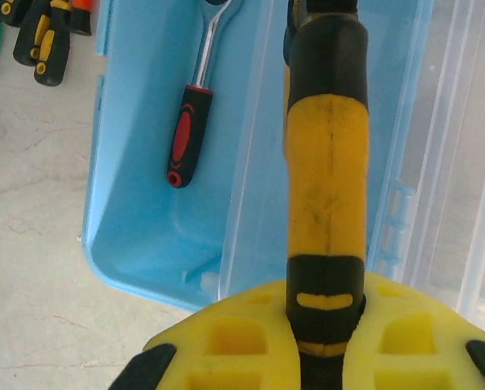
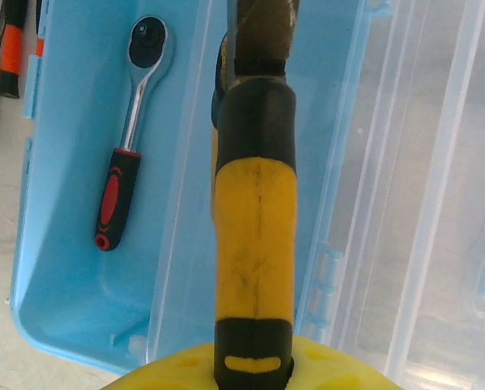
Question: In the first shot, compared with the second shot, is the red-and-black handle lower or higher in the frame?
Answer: Higher

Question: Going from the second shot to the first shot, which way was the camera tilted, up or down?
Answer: Down

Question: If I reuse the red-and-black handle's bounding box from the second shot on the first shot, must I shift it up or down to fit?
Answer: Up

